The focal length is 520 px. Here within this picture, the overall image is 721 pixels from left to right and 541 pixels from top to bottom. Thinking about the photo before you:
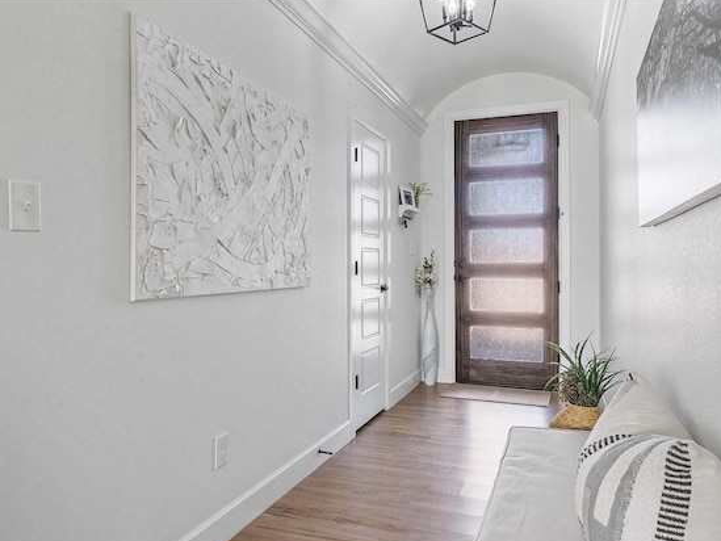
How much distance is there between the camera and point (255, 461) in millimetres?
2344

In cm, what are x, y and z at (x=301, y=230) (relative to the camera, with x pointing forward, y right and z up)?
(269, -30, 21)

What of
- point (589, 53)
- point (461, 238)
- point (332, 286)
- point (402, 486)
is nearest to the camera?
point (402, 486)

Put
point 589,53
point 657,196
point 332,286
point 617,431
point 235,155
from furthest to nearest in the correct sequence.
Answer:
point 589,53, point 332,286, point 235,155, point 657,196, point 617,431

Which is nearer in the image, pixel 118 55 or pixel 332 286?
pixel 118 55

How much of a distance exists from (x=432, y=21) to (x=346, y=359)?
2.41 m

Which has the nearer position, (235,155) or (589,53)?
(235,155)

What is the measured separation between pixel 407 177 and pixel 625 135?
2.46m

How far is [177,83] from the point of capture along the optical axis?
186 centimetres

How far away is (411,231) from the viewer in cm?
479

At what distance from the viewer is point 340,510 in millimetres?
2363

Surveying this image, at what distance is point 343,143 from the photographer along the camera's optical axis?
328cm

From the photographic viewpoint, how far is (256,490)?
233 centimetres

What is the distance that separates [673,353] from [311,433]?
1.96m

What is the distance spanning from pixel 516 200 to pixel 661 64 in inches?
136

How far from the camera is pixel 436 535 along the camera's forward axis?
2.13 metres

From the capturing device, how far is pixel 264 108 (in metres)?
2.38

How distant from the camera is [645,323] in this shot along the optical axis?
1.87 m

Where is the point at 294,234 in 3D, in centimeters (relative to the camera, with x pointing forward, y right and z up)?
(262, -33, 18)

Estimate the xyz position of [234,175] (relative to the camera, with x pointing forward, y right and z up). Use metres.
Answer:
(2.16, -0.52, 0.39)

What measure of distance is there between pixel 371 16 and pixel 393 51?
0.56m

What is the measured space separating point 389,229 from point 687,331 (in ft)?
9.99

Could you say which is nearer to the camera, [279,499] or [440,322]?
[279,499]
